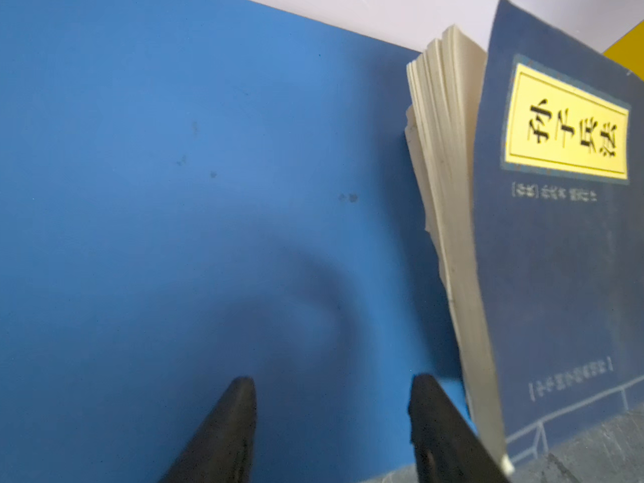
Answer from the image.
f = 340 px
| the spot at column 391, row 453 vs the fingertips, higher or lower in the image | lower |
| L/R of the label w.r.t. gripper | right |
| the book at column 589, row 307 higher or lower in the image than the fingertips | higher |
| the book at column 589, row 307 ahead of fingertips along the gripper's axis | 3.7 cm |
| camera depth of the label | 13.4 cm |
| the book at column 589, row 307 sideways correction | right 10.2 cm |
